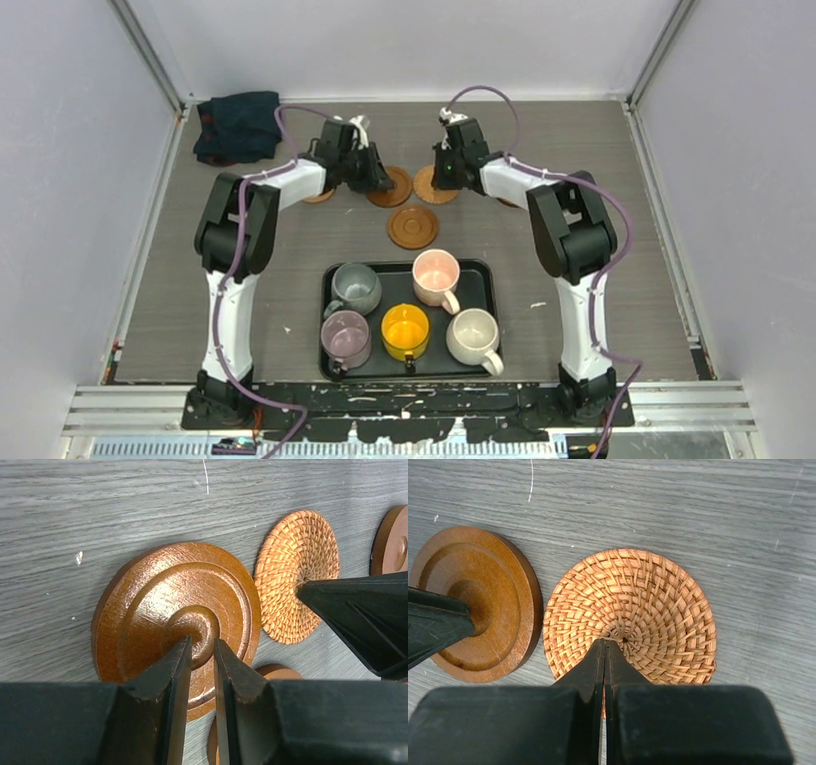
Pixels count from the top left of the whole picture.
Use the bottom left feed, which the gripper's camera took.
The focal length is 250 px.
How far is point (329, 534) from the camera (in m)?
0.209
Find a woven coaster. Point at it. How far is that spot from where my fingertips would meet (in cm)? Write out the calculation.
Where the fingertips would meet: pixel (199, 641), depth ≈ 14.9 cm
Woven coaster: pixel (296, 573), depth ≈ 19.4 cm
Ahead = object depth − fingertip depth = 19.4 − 14.9 = 4.5 cm
Right of the fingertips ≈ 7.5 cm
Down from the fingertips ≈ -4.8 cm
Straight-line distance = √(ahead² + right² + down²) = √(4.5² + 7.5² + (-4.8)²) = 10.0 cm
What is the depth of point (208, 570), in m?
0.141
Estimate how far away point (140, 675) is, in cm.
8.7
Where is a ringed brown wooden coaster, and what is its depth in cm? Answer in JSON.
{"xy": [146, 618], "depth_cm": 12.7}
